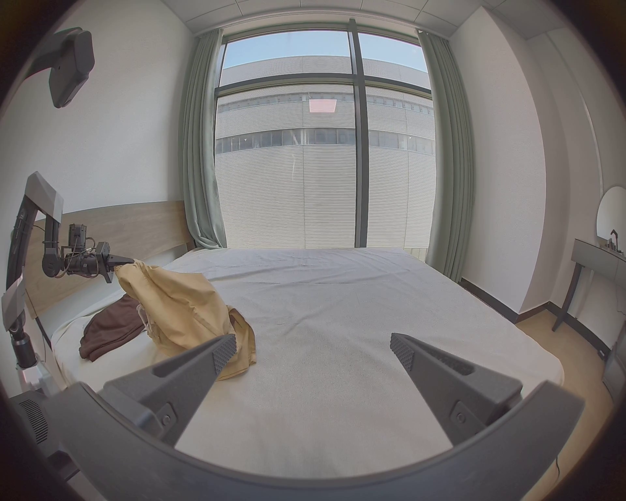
Q: Going by depth from the camera, is the surface at (357, 292) the nearer one relative to the surface at (445, 269)?
A: yes
Q: Judging from the image, how far is the surface at (448, 124) from the surface at (357, 292) in feet?
A: around 5.8 feet
Q: Can you estimate how far the surface at (445, 269) is from the surface at (406, 192) in feet?
A: around 2.8 feet
